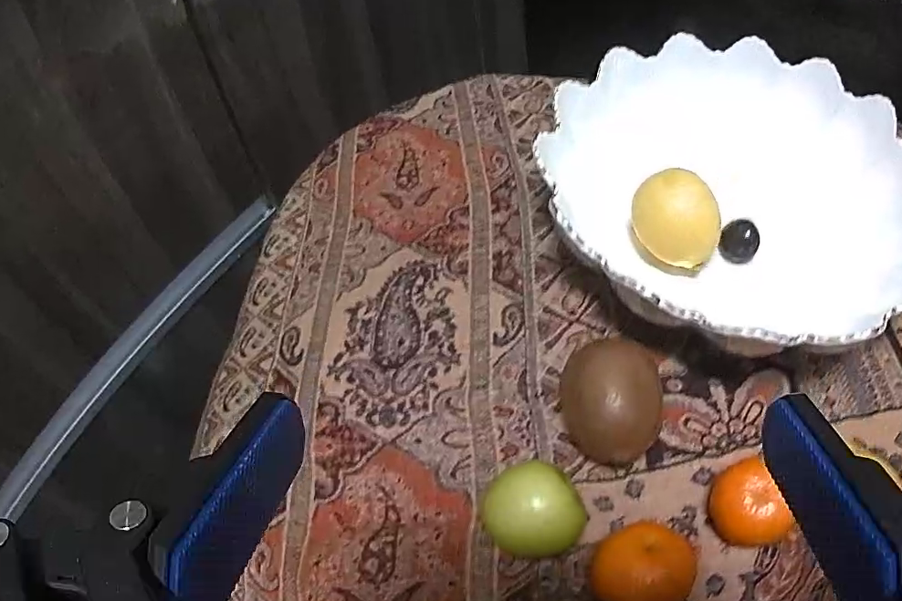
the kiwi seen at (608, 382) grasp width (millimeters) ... 50
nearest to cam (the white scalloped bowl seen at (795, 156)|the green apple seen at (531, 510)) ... green apple
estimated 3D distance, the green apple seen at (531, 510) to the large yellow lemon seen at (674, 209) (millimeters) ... 191
